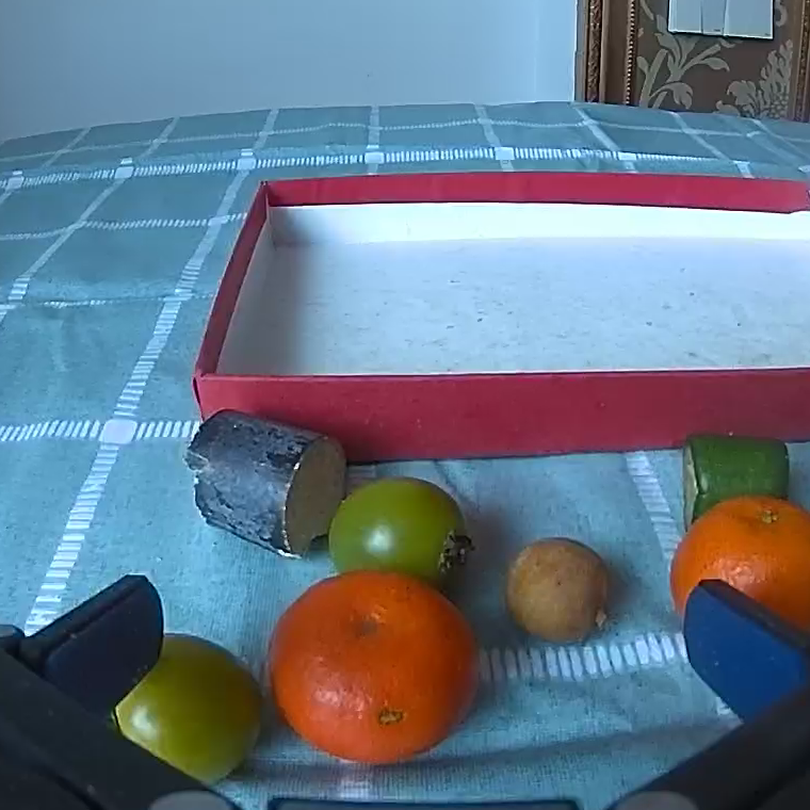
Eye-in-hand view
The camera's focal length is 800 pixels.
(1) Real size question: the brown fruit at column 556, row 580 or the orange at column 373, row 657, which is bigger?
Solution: the orange
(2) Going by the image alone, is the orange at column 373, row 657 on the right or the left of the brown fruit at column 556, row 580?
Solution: left
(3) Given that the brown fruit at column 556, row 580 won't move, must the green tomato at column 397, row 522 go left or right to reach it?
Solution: right
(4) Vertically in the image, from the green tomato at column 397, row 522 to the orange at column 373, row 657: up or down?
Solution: down
